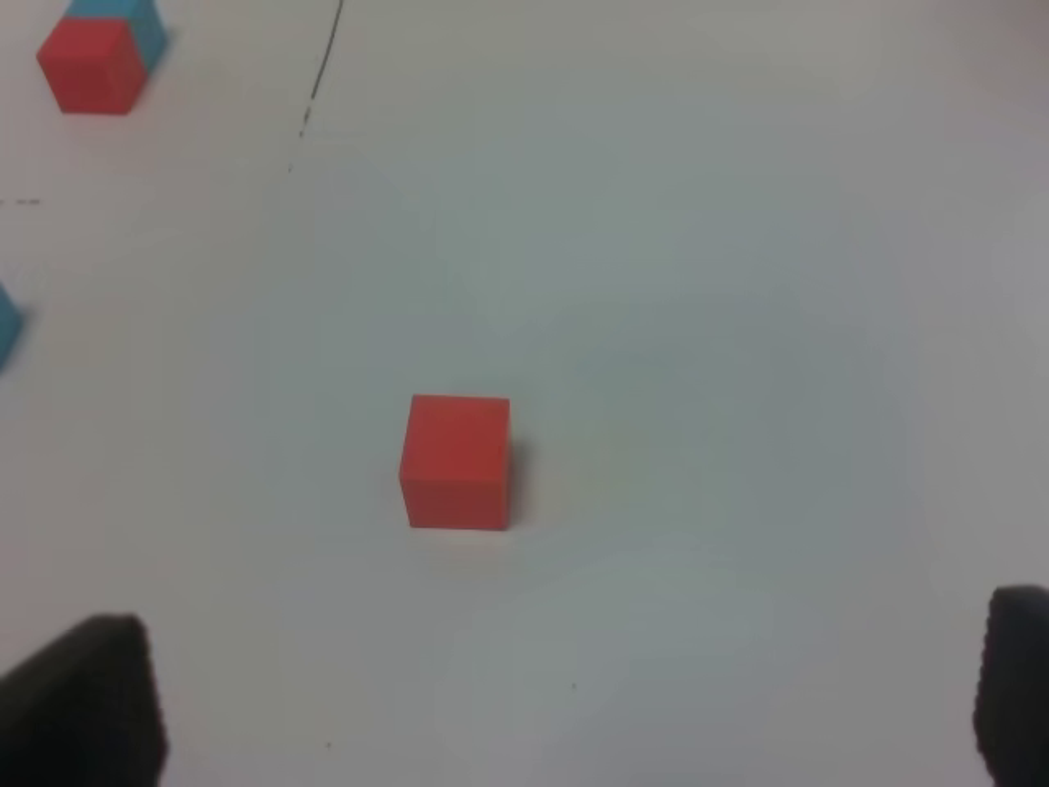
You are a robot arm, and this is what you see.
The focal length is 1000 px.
- width of the loose red matte cube in centimeters?
- The span of the loose red matte cube from edge to edge is 4.3 centimeters.
- Camera distance of the loose red matte cube in centimeters?
- The loose red matte cube is at a depth of 38.5 centimeters.
